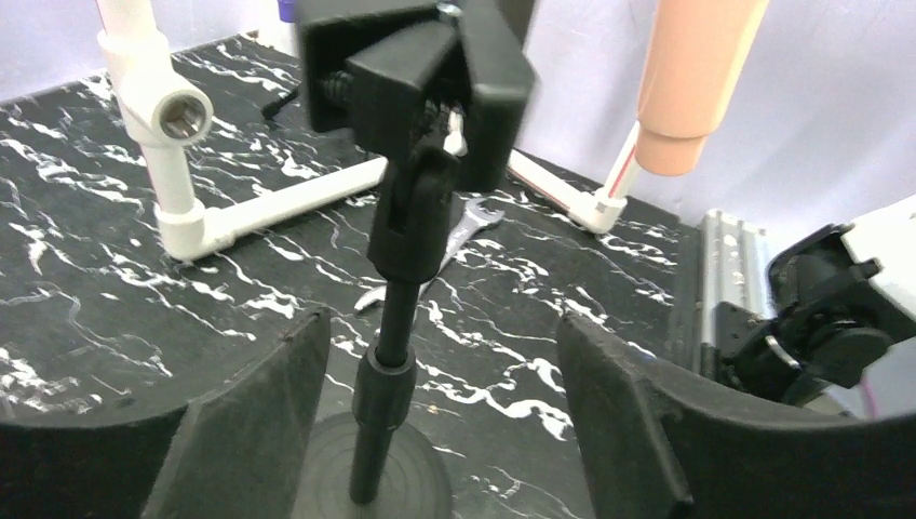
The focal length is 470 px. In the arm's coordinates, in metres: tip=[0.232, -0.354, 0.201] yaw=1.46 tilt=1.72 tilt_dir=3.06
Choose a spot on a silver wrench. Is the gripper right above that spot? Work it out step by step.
Silver wrench: at (479, 218)
Going straight down, the gripper lands at: (442, 319)
Gap right in the image ~ 0.073 m
Gap up in the image ~ 0.304 m
Image right, in the arm's axes = (cos(yaw), sin(yaw)) = (cos(1.46), sin(1.46)) = (0.111, 0.994)
Image up, in the arm's axes = (-sin(yaw), cos(yaw)) = (-0.994, 0.111)
Move = gap right * image right + gap up * image up = 0.073 * (0.111, 0.994) + 0.304 * (-0.994, 0.111) = (-0.294, 0.106) m
New position = tip + move = (0.232, -0.354) + (-0.294, 0.106) = (-0.062, -0.248) m
Distance to move = sqrt((-0.294)**2 + 0.106**2) = 0.313 m
Lined up (within 0.02 m)? 0.313 >= 0.02, so no
